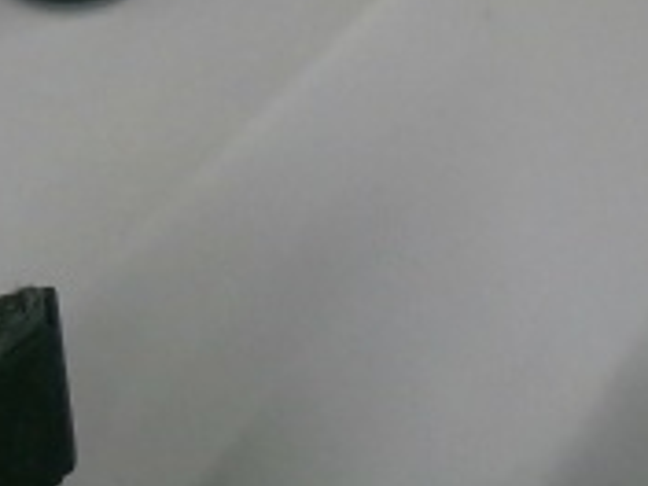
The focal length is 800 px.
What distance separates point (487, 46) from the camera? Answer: 164 millimetres
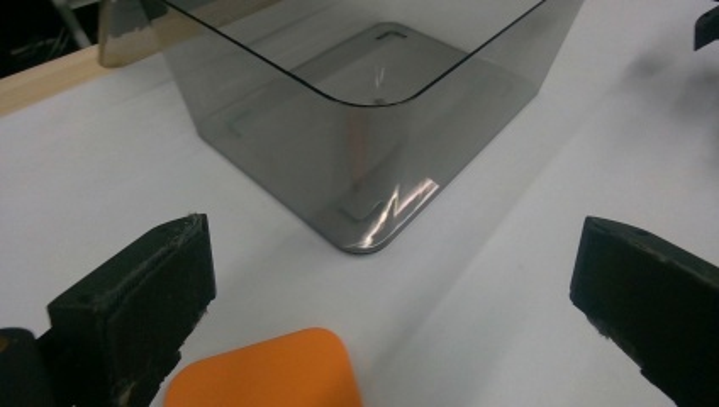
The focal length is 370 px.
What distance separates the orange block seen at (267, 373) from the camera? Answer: 152 millimetres
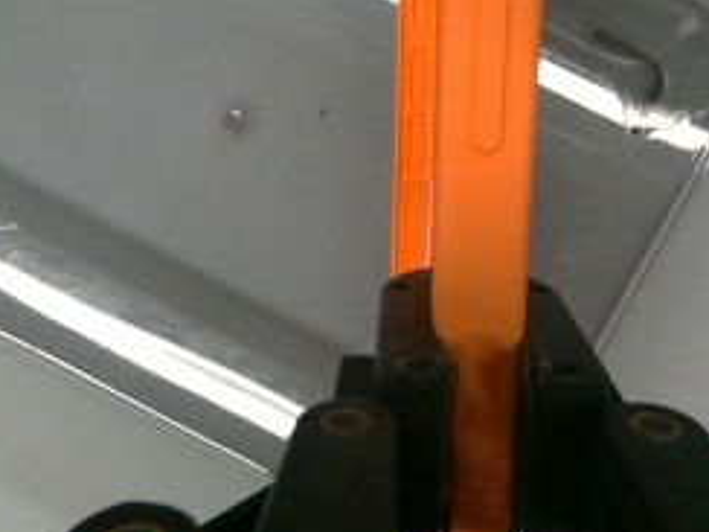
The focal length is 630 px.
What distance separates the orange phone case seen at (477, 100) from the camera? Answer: 72 millimetres
